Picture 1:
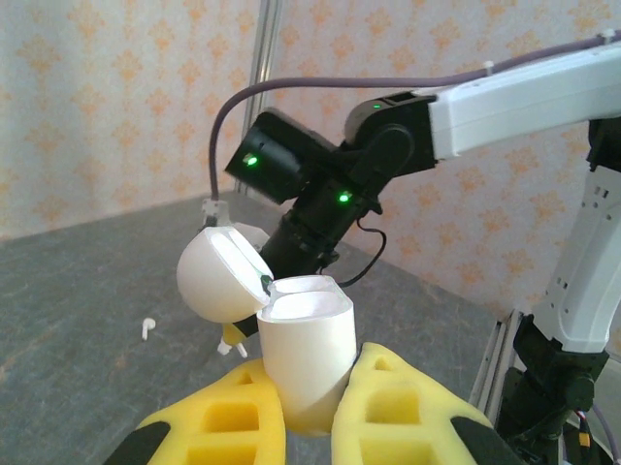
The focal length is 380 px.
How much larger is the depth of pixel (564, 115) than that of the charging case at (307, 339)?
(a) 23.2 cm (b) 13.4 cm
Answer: a
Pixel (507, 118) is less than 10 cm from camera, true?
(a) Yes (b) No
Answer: b
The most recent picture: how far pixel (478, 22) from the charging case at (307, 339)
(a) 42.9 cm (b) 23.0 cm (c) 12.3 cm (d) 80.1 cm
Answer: d
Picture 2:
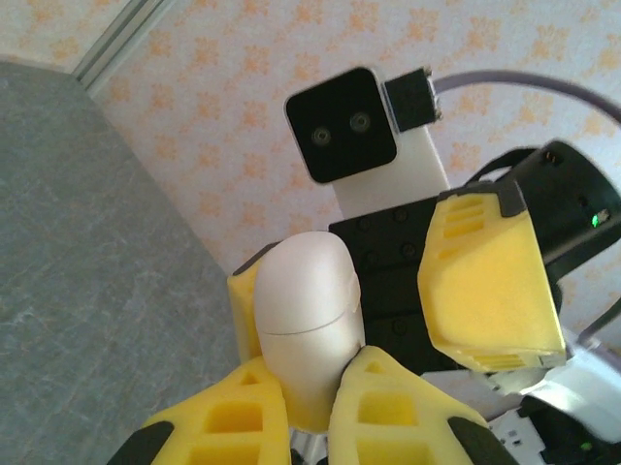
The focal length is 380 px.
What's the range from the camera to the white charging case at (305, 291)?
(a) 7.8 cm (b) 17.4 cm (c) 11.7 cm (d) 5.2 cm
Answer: a
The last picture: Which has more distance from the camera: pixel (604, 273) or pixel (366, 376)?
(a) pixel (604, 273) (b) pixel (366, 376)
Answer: a
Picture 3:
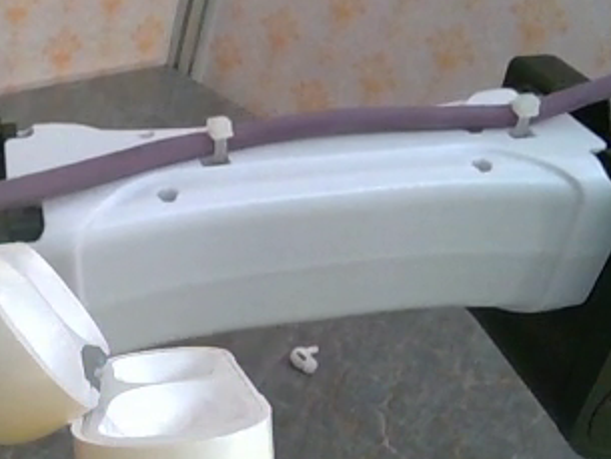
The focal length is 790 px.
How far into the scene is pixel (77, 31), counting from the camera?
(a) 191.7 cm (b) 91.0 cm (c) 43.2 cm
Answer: b
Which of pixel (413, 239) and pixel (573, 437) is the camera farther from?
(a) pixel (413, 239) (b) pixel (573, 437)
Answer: b
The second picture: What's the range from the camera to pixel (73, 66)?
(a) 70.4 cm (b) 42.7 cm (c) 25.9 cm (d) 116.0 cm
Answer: a
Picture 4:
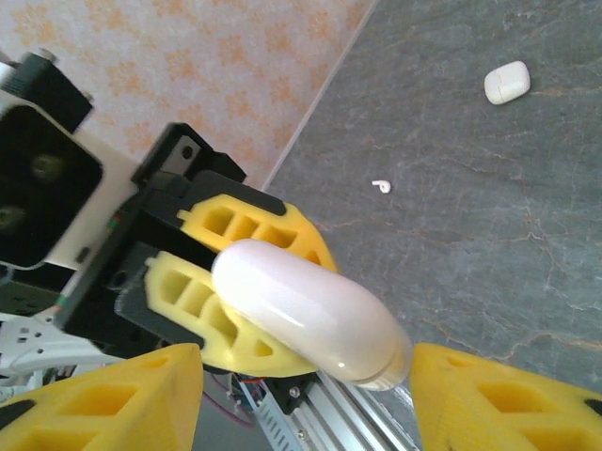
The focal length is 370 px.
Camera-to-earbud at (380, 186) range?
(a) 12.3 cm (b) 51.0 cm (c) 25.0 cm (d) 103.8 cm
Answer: b
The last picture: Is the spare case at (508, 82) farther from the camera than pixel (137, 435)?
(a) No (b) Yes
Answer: b
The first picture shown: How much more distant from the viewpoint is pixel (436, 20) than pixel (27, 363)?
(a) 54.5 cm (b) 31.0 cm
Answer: b
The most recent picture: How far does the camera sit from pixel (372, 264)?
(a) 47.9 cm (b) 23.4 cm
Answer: a
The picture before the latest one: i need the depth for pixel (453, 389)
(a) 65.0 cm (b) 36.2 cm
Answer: a
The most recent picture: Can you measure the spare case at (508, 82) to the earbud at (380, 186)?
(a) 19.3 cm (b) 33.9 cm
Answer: a
